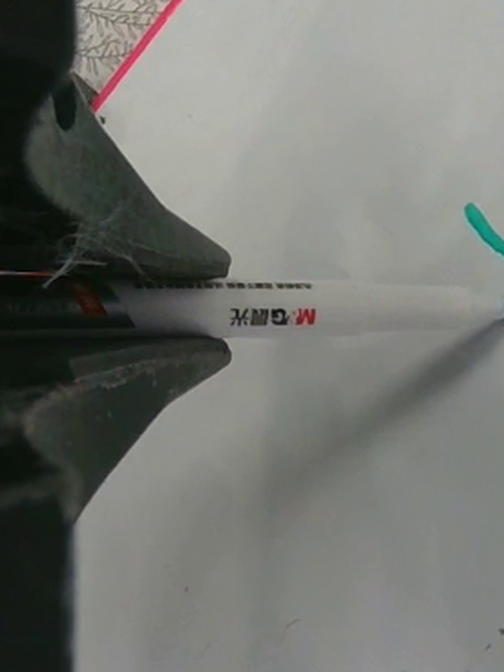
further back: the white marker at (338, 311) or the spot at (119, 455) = white marker at (338, 311)
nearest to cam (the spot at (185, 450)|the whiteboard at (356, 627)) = whiteboard at (356, 627)
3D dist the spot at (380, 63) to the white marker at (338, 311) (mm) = 106
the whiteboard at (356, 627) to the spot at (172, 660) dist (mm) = 53
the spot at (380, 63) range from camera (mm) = 213
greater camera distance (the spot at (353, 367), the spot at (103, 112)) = spot at (103, 112)
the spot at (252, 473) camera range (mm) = 191
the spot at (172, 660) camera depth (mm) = 187
